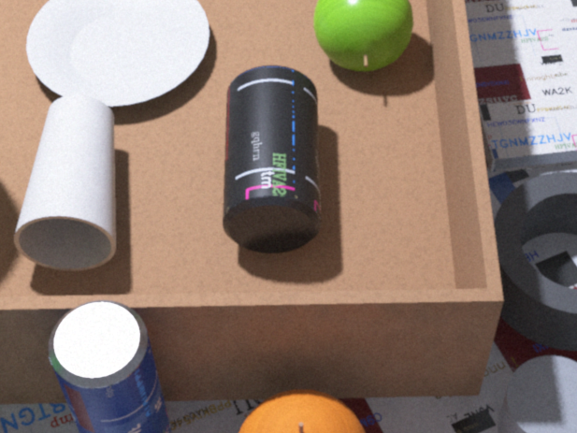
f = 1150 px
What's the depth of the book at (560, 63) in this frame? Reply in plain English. Estimated at 87.9 cm.
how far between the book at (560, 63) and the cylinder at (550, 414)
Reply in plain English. Around 31.0 cm.
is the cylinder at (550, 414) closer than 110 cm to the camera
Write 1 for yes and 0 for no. 1
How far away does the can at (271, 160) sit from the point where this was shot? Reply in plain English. Roughly 76.6 cm from the viewpoint.
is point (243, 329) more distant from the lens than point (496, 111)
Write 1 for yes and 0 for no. 0
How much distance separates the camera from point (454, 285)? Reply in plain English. Close to 78.5 cm.
